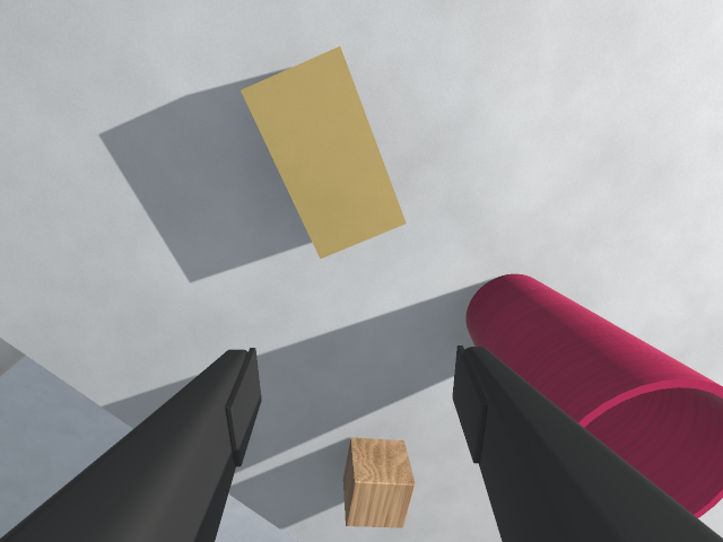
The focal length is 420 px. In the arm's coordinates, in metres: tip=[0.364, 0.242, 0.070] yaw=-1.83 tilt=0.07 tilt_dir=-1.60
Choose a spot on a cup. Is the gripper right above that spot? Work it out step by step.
Cup: at (604, 377)
Spot straight below the gripper: (340, 247)
Error right in the image ≈ 0.079 m
Error up in the image ≈ -0.021 m
Image right, in the arm's axes = (cos(yaw), sin(yaw)) = (cos(-1.83), sin(-1.83)) = (-0.256, -0.967)
Image up, in the arm's axes = (-sin(yaw), cos(yaw)) = (0.967, -0.256)
Move = error right × image right + error up × image up = 0.079 × (-0.256, -0.967) + (-0.021) × (0.967, -0.256) = (-0.041, -0.071) m
New position = tip + move = (0.364, 0.242) + (-0.041, -0.071) = (0.323, 0.171) m
Distance to move = √((-0.041)² + (-0.071)²) = 0.082 m
Lined up (within 0.02 m)? 0.082 ≥ 0.02, so no
